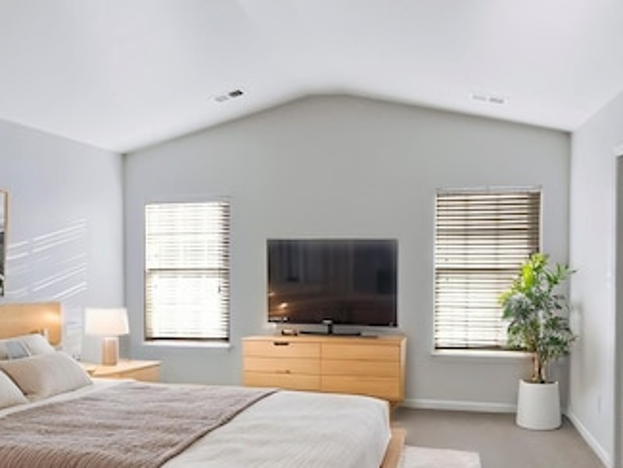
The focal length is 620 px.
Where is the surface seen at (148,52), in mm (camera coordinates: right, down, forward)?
(-1120, -1209, 4383)

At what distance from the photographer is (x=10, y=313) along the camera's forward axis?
441cm

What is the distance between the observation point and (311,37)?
460cm

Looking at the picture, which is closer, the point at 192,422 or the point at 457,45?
the point at 192,422

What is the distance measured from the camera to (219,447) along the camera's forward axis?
257 centimetres

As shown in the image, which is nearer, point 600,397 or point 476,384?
point 600,397

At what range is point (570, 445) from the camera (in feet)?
15.0

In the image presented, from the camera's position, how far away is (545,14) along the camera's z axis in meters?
3.47

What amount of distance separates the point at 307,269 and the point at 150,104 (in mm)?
2032

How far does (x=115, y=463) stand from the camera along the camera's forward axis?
2.32m

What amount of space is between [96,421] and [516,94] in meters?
3.87

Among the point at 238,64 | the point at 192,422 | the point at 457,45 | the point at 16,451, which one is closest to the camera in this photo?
the point at 16,451

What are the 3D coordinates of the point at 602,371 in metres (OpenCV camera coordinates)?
(2.07, 0.99, 4.40)

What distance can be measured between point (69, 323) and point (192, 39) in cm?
263

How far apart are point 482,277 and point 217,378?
2784 mm

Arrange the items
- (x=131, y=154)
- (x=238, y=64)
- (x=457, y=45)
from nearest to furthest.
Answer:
(x=457, y=45)
(x=238, y=64)
(x=131, y=154)

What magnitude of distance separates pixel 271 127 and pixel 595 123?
9.52 feet

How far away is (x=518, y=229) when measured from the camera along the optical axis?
19.2 ft

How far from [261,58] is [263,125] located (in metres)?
1.42

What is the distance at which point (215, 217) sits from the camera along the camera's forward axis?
6348 millimetres

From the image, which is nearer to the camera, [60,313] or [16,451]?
[16,451]

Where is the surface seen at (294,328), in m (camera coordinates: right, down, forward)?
(-0.18, 0.95, 6.01)

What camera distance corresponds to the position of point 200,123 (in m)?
6.24
